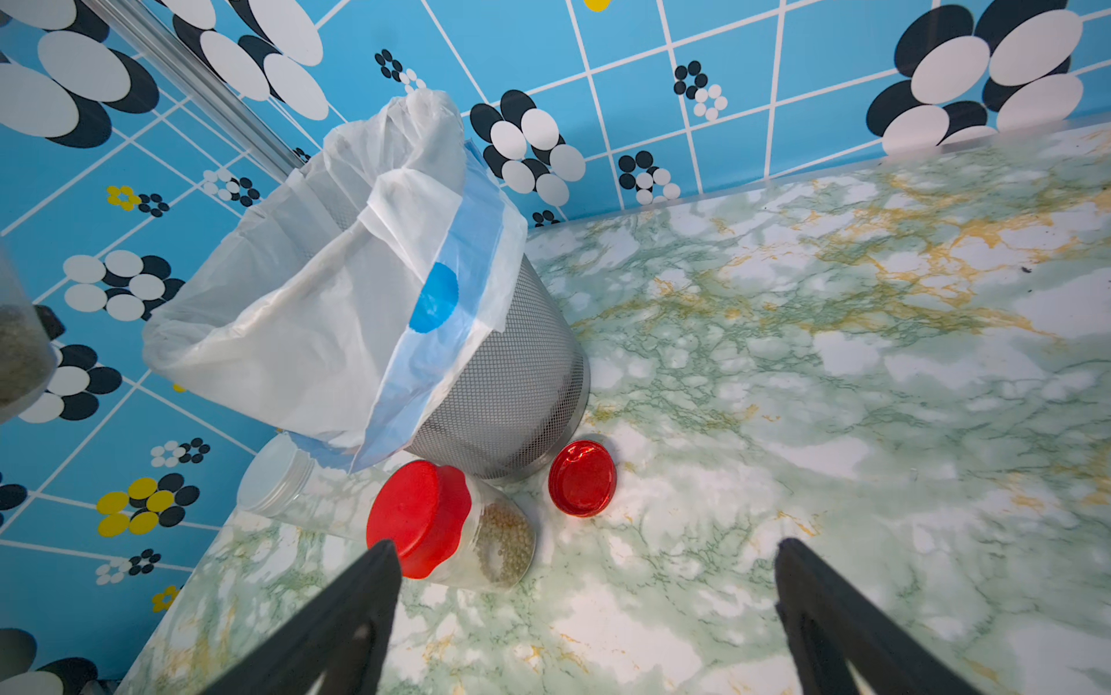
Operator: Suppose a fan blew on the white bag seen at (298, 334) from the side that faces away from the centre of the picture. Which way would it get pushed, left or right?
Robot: right
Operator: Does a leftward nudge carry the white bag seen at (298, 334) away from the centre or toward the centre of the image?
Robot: away from the centre
